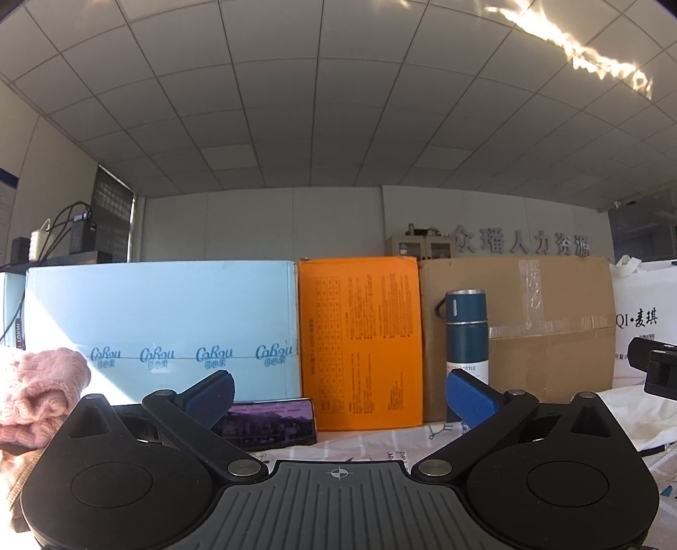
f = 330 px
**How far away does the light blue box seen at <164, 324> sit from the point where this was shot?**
0.409 m

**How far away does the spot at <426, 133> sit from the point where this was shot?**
2.925 m

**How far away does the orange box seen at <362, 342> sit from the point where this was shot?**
0.508 m

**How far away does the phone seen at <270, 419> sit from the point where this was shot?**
0.416 m

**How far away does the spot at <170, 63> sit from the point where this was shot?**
1.689 m

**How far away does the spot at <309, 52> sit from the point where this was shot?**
1.815 m

